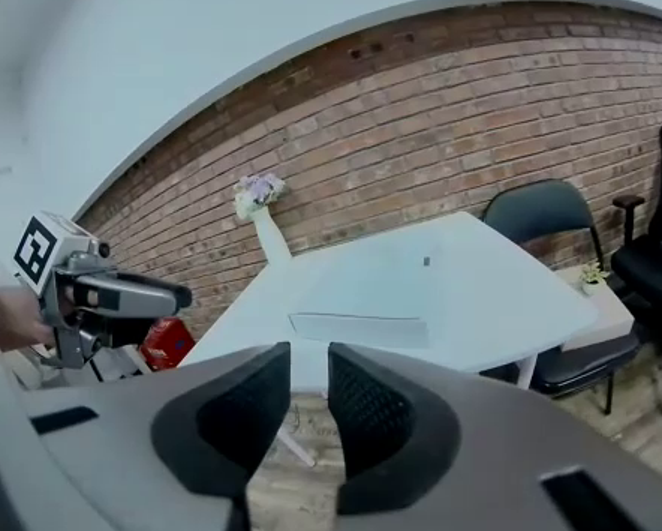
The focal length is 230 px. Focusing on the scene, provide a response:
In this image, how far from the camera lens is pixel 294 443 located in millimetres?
778

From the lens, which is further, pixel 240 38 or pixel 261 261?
pixel 261 261

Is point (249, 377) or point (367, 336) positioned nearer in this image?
point (249, 377)

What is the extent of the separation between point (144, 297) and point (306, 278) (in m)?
0.563

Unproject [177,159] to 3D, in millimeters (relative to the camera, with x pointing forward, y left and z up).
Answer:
(838, 709, 477)

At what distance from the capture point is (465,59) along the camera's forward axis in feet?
1.751

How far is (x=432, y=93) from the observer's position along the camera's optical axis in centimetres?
61.0

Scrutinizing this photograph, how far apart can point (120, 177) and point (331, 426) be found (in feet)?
5.794

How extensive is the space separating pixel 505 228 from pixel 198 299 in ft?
4.881

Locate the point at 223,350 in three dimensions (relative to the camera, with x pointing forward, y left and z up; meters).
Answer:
(0.491, 0.247, -0.205)

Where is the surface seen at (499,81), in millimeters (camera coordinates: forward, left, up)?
(545, -612, 611)

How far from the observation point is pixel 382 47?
55.8cm

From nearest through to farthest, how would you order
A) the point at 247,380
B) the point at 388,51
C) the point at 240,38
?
the point at 247,380, the point at 240,38, the point at 388,51

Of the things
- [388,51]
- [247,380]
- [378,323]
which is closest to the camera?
[247,380]

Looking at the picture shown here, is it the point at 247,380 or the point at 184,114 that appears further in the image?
the point at 184,114

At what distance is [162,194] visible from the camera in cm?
92.8

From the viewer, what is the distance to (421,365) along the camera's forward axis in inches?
3.45

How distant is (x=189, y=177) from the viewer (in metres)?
0.870

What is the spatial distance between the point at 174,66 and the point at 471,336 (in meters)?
1.161

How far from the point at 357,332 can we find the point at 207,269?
980 millimetres

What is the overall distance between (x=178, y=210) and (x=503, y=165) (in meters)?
1.415

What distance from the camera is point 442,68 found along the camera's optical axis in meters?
0.564

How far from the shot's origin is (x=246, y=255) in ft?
3.270
